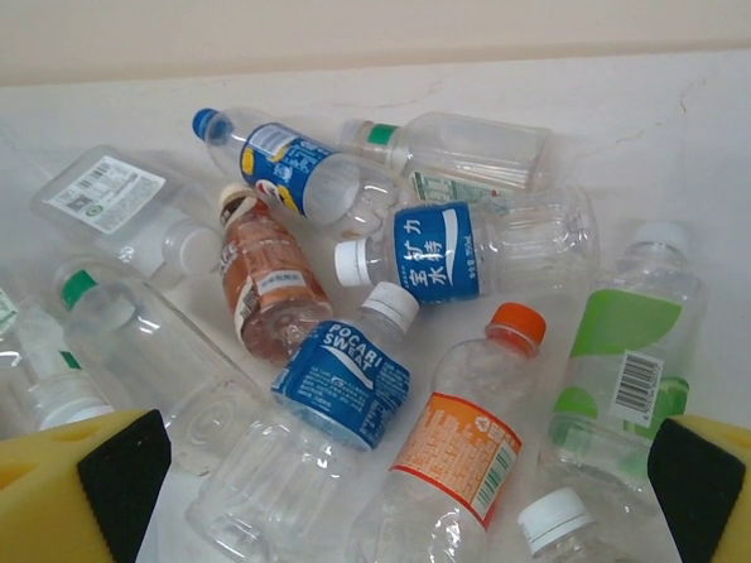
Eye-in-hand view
Which edge of the image, right or left, should be trimmed inward to remove the blue-labelled bottle at (x=275, y=503) while keeping the white-capped bottle at (x=456, y=250)? left
If you spun the picture half a turn, which of the blue-labelled bottle at (x=275, y=503) or the white-capped bottle at (x=456, y=250) would sit lower in the frame? the white-capped bottle
Which side of the blue-labelled bottle at (x=275, y=503), left or right from the camera's view, can a gripper come in from sideways with no risk of bumping the white-capped bottle at (x=456, y=250)? left
If pixel rows were numbered from the bottom of the photo upward, which of the blue-labelled bottle at (x=275, y=503) or the white-capped bottle at (x=456, y=250) would sit on a lower-numbered row? the blue-labelled bottle
